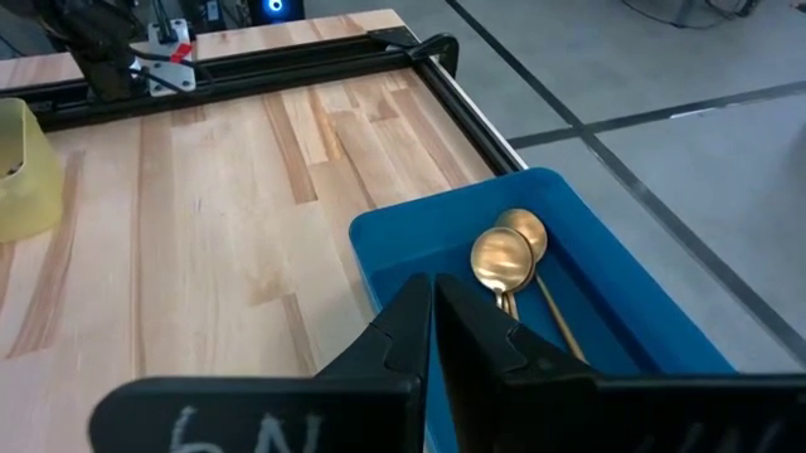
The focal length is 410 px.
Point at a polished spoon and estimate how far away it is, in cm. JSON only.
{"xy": [501, 262], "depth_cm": 32.9}
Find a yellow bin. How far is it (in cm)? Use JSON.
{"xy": [32, 176], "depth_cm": 34.1}
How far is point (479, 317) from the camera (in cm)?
7.9
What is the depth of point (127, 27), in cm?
42.2
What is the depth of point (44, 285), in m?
0.334
